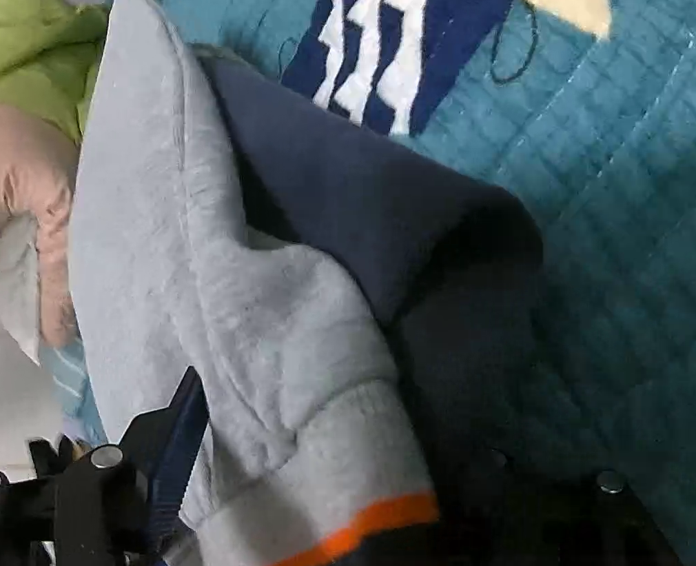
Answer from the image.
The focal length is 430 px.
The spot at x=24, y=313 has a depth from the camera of 0.648 m.
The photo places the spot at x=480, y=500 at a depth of 0.070 m.
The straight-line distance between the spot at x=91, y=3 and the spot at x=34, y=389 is 1.026 m.
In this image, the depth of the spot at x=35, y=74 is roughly 0.467 m.
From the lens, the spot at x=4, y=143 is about 0.440 m away.
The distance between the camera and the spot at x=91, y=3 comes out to 0.706 m.
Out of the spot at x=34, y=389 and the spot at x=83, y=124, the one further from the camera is the spot at x=34, y=389.
